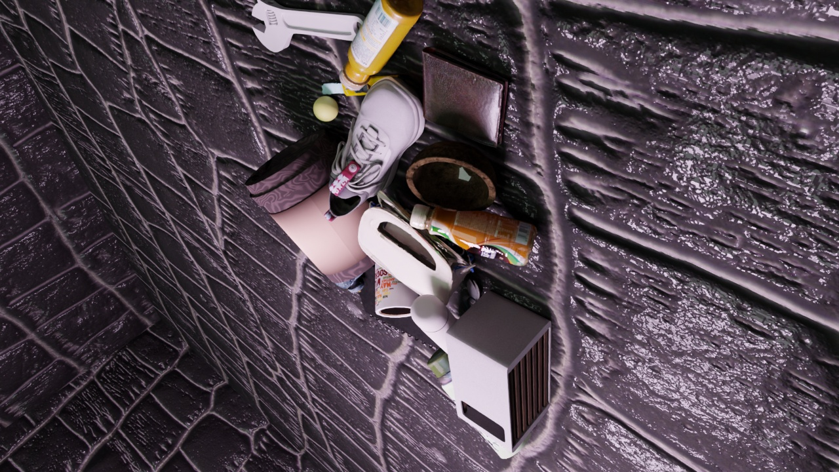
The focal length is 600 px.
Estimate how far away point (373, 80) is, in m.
0.885
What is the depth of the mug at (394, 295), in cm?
106.6
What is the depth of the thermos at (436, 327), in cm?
97.3
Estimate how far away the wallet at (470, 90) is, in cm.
74.9
